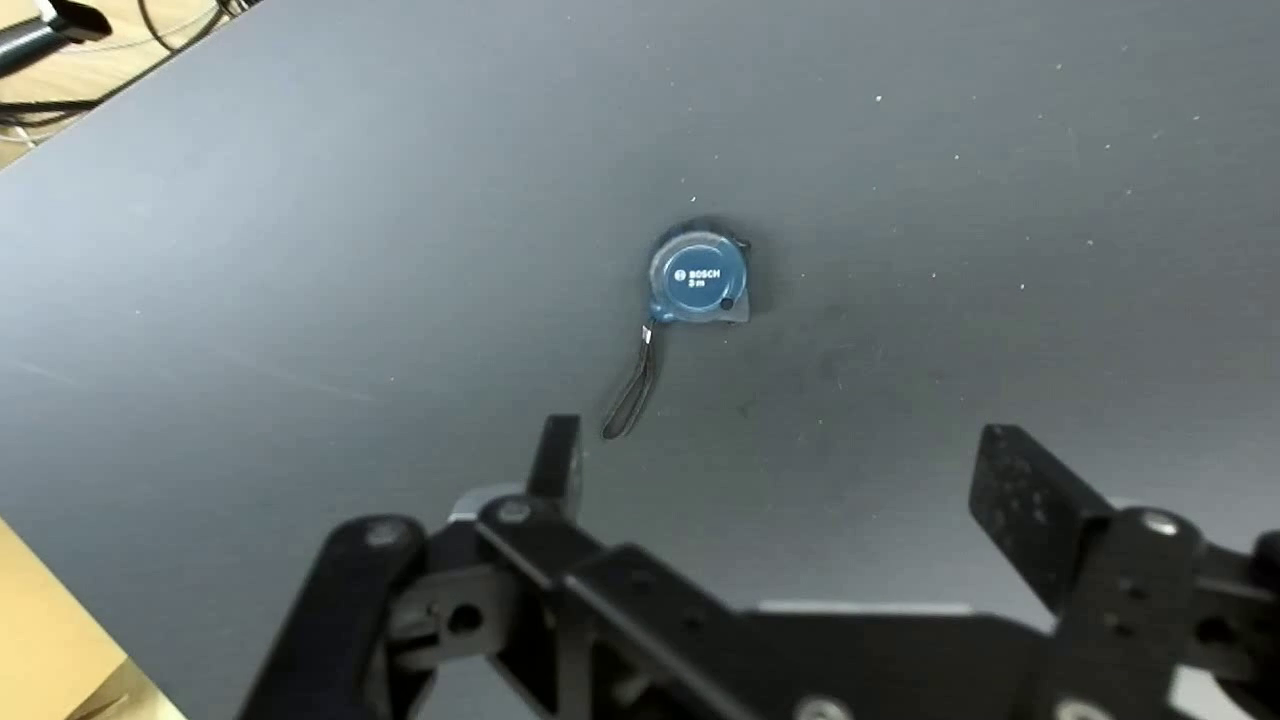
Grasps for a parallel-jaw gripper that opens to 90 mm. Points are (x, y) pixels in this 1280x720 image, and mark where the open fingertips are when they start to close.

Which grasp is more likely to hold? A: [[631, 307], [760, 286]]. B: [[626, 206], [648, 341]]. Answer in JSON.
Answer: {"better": "A", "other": "slips"}

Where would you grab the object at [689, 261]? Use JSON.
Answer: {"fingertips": [[634, 291], [761, 277]]}

